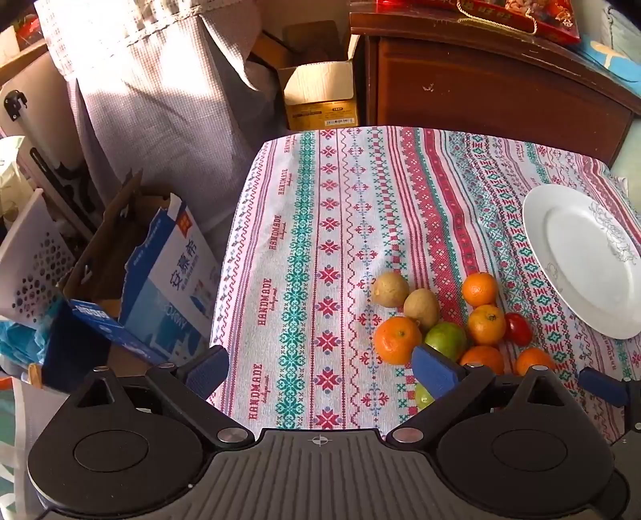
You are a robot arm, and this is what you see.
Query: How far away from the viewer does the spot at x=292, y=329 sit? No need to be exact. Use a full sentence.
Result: From the look of it, the spot at x=292, y=329 is 0.22 m from the camera.
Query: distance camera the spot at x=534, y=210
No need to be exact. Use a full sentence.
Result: Seen from the camera, the spot at x=534, y=210 lies at a depth of 0.25 m.
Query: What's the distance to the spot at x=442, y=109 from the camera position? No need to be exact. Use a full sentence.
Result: In this image, the depth of the spot at x=442, y=109 is roughly 0.32 m.
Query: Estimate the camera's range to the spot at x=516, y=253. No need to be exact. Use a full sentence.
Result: Looking through the camera, the spot at x=516, y=253 is about 0.24 m away.
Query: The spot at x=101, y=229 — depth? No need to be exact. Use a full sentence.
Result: Looking through the camera, the spot at x=101, y=229 is about 0.35 m away.
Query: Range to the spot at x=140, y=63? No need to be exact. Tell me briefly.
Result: The spot at x=140, y=63 sits 0.29 m from the camera.
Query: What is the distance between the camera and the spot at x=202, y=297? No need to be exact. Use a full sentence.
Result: The camera is separated from the spot at x=202, y=297 by 0.54 m.
